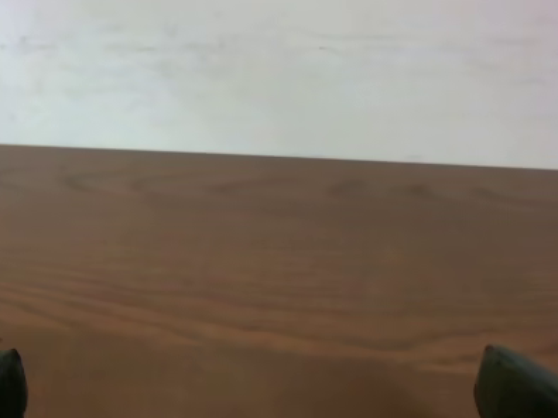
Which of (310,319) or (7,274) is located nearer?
(310,319)

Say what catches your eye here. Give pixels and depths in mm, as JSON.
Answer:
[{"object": "white wall", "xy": [293, 51], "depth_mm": 557}]

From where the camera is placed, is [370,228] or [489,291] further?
[370,228]

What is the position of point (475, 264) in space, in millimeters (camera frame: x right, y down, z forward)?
(174, 50, 418)

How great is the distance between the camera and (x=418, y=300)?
1.233ft

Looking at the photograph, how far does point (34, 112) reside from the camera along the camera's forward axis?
0.629m

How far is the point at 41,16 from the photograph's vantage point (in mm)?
564

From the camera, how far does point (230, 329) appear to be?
34.1cm

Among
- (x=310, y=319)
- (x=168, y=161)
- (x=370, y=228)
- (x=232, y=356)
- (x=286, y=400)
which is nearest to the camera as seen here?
(x=286, y=400)

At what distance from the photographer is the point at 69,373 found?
29.9 cm

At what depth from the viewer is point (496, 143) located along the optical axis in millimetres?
586

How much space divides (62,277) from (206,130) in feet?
0.969

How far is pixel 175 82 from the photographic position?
1.931ft

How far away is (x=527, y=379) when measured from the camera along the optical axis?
0.082 meters

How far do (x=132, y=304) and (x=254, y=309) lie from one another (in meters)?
0.100

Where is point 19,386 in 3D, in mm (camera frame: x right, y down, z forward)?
(-53, 36, 89)

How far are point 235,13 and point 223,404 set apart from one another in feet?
1.436

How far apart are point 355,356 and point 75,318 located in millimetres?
214
